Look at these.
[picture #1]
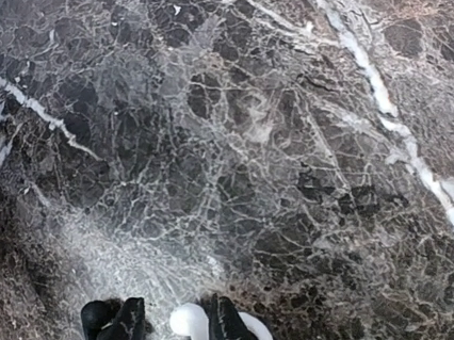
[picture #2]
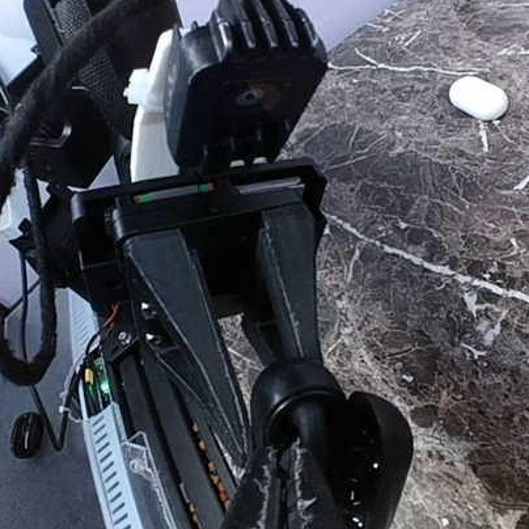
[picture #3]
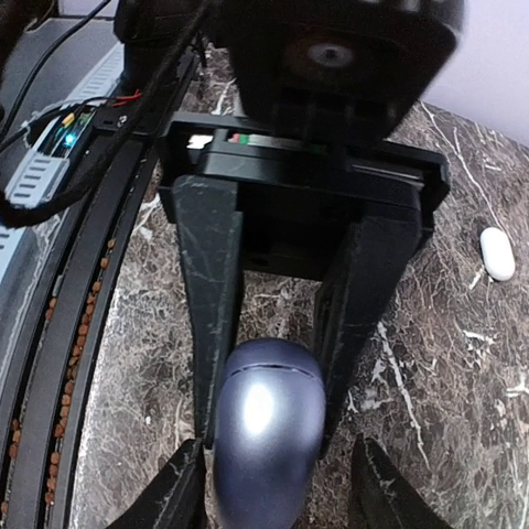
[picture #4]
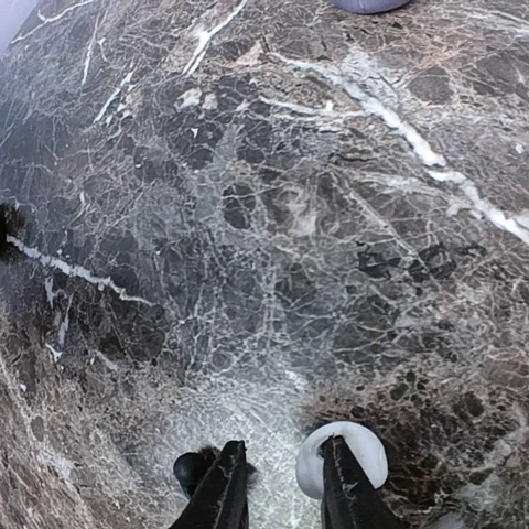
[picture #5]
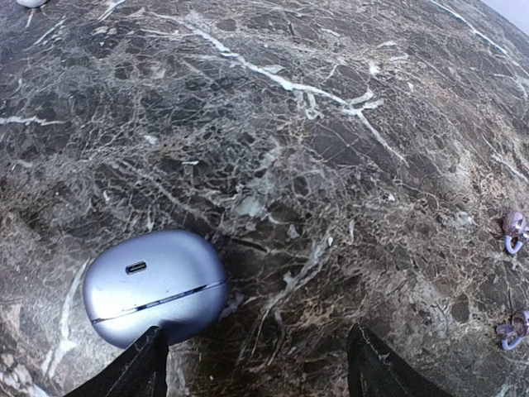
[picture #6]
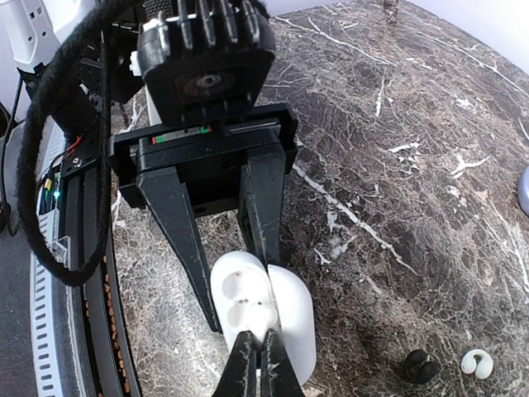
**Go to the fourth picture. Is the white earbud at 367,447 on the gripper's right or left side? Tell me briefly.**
It's right for the white earbud at 367,447.

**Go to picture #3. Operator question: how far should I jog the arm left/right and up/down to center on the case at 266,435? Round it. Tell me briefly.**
About 0 centimetres to the left and 2 centimetres up.

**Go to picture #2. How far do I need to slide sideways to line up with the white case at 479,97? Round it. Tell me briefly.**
Looks like 18 centimetres to the right.

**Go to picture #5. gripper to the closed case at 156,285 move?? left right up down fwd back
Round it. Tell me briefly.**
The closed case at 156,285 is 4 centimetres to the left, 2 centimetres up and 1 centimetre forward.

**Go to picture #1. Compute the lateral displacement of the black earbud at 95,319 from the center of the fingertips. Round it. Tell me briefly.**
It comes to 3 centimetres to the left.

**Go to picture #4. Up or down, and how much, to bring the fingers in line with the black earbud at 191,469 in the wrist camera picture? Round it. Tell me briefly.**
Move 3 centimetres down.

